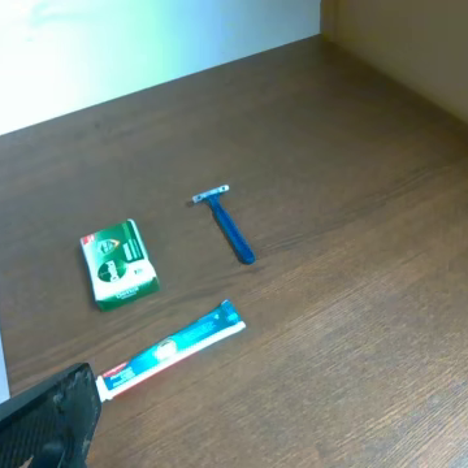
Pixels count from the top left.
> If the toothpaste tube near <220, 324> tows the green packet near <122, 272> behind it, which way is the pair heading in the image, left or right?
right
> Swiping on a touchscreen showing this image from the green packet near <122, 272> straight over to the toothpaste tube, would the swipe go right or left?
right
